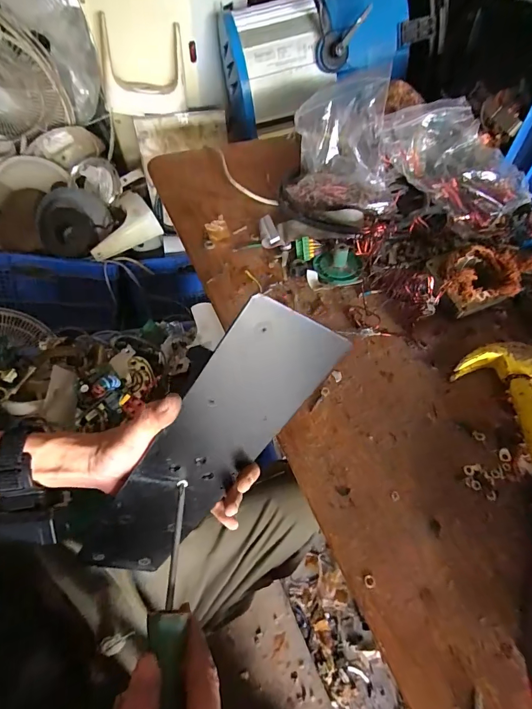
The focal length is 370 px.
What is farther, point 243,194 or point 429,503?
point 243,194

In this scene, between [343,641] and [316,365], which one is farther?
[343,641]

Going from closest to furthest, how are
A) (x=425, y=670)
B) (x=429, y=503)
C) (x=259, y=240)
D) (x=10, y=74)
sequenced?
(x=425, y=670) → (x=429, y=503) → (x=259, y=240) → (x=10, y=74)

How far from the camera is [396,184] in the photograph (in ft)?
1.978

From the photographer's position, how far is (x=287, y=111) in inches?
38.12

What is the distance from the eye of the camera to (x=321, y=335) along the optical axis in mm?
238

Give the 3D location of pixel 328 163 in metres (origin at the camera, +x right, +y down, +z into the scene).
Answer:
(0.100, -0.306, 0.591)

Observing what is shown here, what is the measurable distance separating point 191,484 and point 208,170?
579 mm

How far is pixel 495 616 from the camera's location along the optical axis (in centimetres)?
27.5

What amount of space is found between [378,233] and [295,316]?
0.919ft

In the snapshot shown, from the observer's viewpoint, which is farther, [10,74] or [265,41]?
[10,74]

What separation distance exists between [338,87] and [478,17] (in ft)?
2.537

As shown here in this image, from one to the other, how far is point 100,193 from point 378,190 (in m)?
0.912

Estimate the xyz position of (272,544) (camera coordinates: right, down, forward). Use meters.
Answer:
(0.009, 0.247, 0.474)

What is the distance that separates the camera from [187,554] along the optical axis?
1.410 feet

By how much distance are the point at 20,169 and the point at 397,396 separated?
1190mm

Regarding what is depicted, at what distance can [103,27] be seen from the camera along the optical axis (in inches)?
36.64

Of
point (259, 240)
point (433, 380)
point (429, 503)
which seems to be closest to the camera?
point (429, 503)

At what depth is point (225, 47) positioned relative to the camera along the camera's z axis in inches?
36.36

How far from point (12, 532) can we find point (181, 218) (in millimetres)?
478

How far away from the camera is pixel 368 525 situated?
1.065 ft

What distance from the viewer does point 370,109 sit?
0.516 metres

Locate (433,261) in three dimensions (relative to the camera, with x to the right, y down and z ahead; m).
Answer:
(0.212, -0.117, 0.462)
